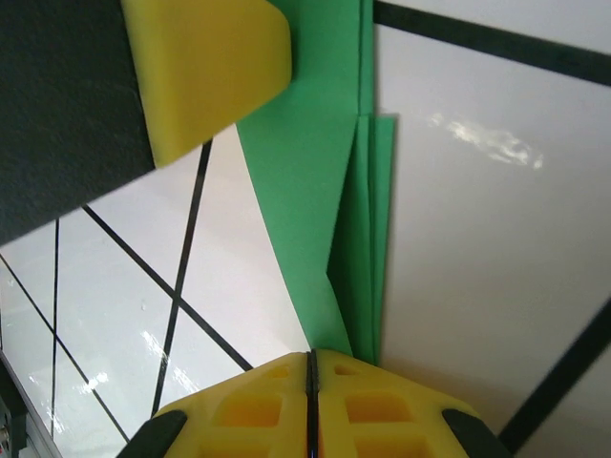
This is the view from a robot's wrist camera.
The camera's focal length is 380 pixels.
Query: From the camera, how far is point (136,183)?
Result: Roughly 13.8 cm from the viewpoint.
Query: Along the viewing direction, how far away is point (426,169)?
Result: 7.3 cm.
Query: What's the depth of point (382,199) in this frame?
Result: It's 7.8 cm away.
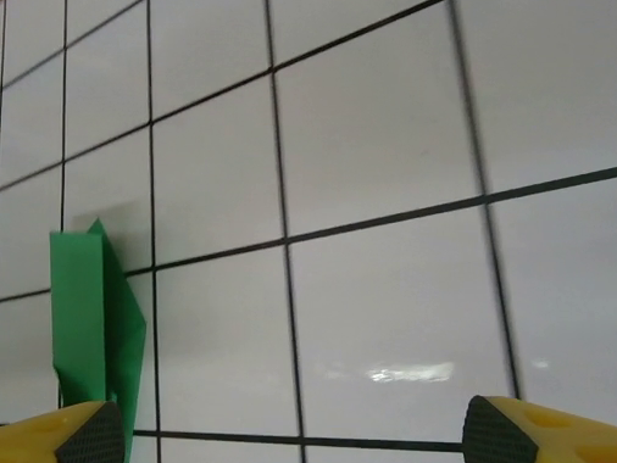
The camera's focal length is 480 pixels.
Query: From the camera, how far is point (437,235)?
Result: Roughly 21.5 cm from the viewpoint.
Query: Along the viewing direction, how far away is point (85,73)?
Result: 37.1 cm.
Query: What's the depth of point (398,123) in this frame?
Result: It's 23.3 cm away.
